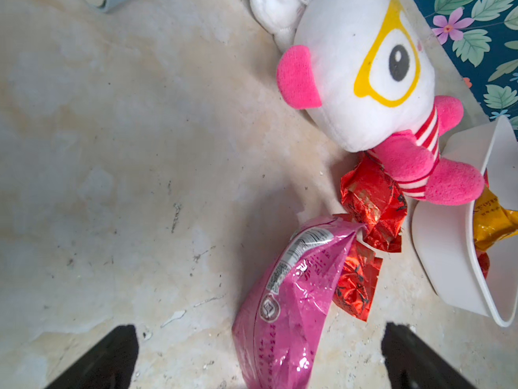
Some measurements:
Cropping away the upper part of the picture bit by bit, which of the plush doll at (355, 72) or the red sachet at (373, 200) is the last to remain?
the red sachet
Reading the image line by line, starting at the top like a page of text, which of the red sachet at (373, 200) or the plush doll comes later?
the red sachet
